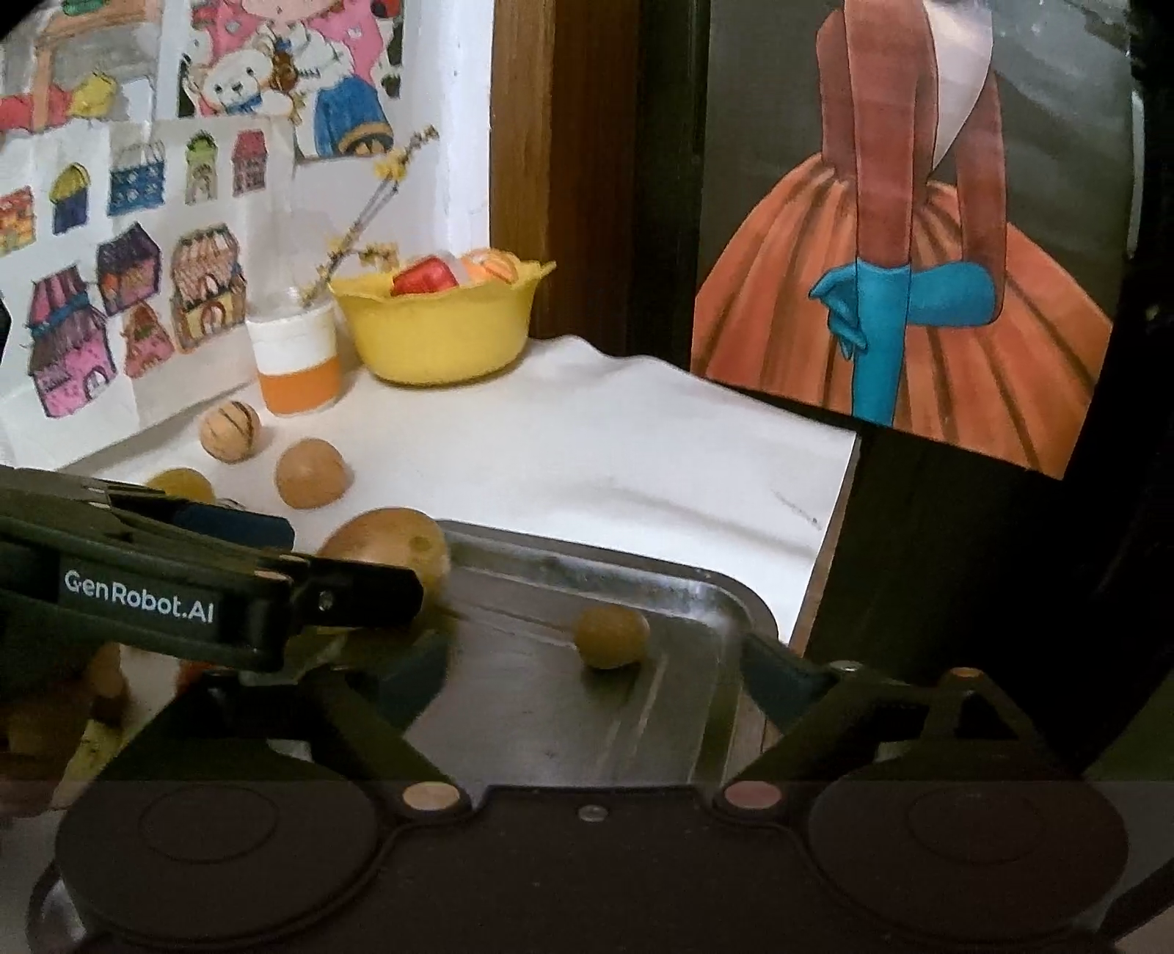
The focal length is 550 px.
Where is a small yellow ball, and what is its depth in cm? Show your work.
Location: (611, 635)
Edge pixels: (573, 639), (649, 634)
Apparent size = sqrt((649 - 573)^2 + (639 - 634)^2) = 76 px
Physical size: about 3.0 cm
Distance = focal length * physical size / apparent size = 550 * 3.0 / 76 = 21.7 cm
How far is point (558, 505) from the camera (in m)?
0.331
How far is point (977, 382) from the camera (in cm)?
58.3
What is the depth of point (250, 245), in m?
0.384
